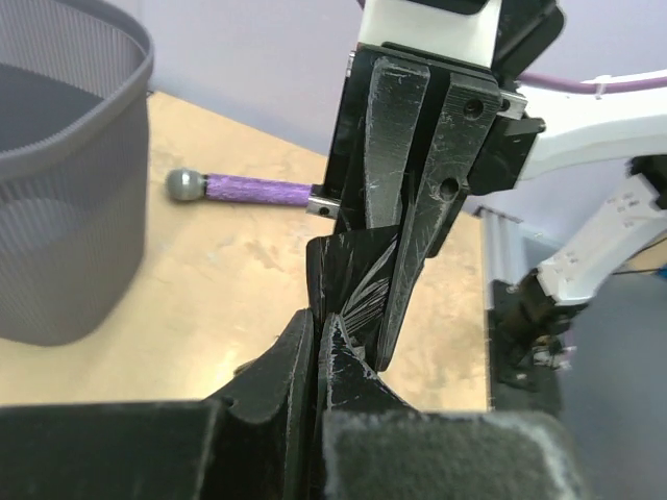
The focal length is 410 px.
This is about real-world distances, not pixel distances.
Prompt: Based on this photo, what's the distance between the point at (435, 54) and the point at (521, 375)? Roughly is fine.
Response: roughly 587mm

Prompt: Based on this photo, what's the distance between the point at (599, 26) and the point at (117, 240)? Roughly is fine.
Response: roughly 715mm

Prompt: Based on this photo, what's the distance between the point at (47, 330) and the point at (26, 91)? Roughly is fine.
Response: roughly 261mm

